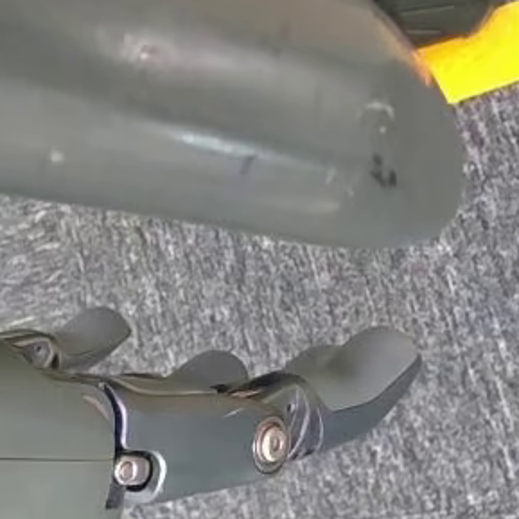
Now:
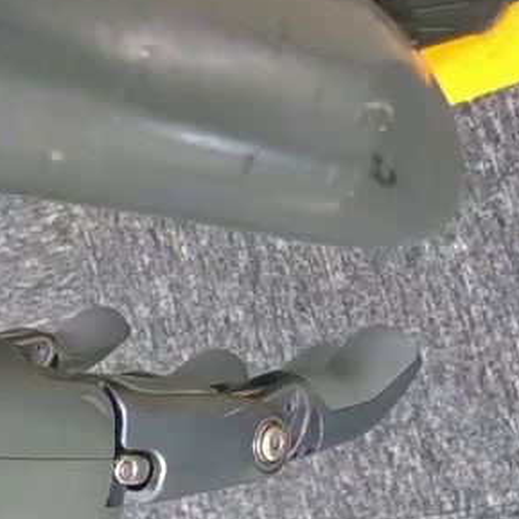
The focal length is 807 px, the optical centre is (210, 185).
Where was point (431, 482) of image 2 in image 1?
[413, 480]
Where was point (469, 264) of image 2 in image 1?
[453, 266]
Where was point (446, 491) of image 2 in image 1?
[427, 489]
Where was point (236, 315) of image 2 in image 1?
[221, 313]
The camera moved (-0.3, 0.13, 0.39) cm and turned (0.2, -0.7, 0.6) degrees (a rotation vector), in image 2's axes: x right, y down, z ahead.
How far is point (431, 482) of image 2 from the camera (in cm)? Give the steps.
Same point in image 1: (413, 480)
Lens distortion: small
Corrected for the turn = (413, 480) rotated by (-0.2, 0.7, -0.6) degrees = (427, 482)
Shift in x = 427 - 431 = -4 px, too small to triangulate
Depth ≈ 62.2 cm
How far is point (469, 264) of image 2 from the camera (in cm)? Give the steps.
Same point in image 1: (453, 266)
Lens distortion: small
Corrected for the turn = (453, 266) rotated by (-0.2, 0.7, -0.6) degrees = (465, 267)
Shift in x = 465 - 469 = -4 px, too small to triangulate
Depth ≈ 61.9 cm
